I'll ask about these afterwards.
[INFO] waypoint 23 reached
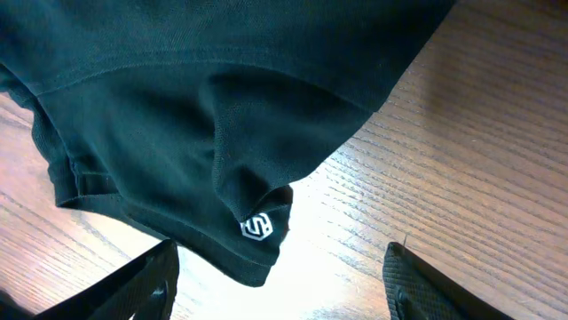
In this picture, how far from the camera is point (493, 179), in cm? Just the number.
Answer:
13.2
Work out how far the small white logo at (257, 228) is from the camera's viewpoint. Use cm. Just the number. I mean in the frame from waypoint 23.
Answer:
16.1
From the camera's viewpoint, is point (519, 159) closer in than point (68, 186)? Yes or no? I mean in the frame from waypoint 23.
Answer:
yes
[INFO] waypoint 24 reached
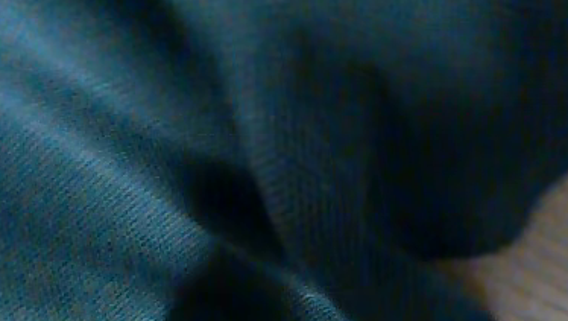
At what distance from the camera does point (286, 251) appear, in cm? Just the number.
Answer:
8.4
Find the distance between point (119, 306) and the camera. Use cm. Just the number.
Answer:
9.4
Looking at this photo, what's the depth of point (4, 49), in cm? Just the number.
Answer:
8.6
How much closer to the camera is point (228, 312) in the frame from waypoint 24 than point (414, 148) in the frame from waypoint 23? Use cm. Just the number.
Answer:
4.5
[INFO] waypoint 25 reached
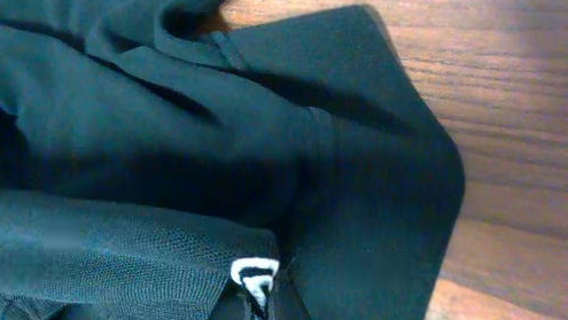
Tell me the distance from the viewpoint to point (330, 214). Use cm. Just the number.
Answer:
16.5
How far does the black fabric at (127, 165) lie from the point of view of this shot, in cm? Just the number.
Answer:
18.4
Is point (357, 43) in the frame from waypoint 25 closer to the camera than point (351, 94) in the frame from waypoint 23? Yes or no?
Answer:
no
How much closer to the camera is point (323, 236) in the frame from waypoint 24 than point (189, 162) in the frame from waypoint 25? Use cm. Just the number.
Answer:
9.9
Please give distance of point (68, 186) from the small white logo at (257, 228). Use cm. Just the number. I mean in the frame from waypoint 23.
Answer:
12.5
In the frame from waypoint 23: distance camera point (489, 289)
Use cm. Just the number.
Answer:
15.1
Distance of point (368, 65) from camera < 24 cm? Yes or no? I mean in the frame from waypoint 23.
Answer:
yes
